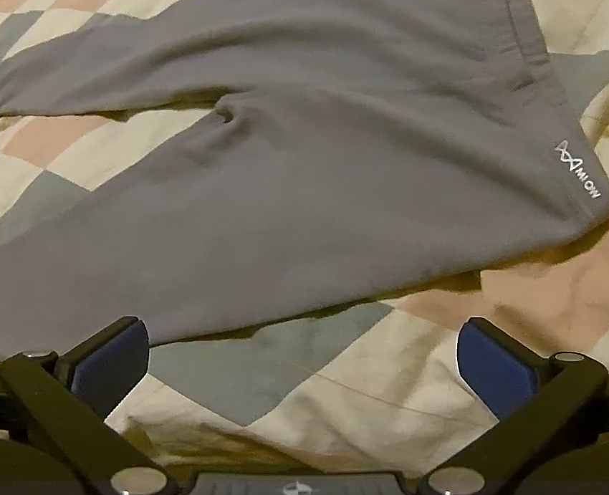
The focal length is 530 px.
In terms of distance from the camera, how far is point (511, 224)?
0.319 m

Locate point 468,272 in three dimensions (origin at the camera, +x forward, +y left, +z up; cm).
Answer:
(34.0, -10.6, -1.7)

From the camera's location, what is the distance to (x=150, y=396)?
39.2 cm

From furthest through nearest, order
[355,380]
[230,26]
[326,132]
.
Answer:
1. [230,26]
2. [326,132]
3. [355,380]

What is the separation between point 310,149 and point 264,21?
0.520 feet

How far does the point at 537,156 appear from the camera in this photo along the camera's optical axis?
12.89 inches

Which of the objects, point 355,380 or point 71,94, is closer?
point 355,380

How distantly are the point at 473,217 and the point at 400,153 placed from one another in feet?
0.246

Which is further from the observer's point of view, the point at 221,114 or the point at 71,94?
the point at 71,94

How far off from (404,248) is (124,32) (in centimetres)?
47.7

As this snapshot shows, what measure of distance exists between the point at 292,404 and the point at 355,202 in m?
0.147

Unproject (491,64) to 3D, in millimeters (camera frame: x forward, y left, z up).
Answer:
(374, -143, 137)

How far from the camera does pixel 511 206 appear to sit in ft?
1.068

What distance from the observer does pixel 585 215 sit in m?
0.291

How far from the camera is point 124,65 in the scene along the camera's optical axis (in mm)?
548

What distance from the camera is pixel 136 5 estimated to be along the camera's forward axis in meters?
0.632

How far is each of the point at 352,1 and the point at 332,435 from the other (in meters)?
0.362

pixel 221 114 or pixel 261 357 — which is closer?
pixel 261 357

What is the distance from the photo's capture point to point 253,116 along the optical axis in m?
0.434

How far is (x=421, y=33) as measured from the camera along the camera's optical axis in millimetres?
409

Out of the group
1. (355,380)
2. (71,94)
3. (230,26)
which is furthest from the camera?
(71,94)

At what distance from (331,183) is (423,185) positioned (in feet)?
0.225

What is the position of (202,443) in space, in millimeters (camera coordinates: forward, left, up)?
(379, 75, -148)
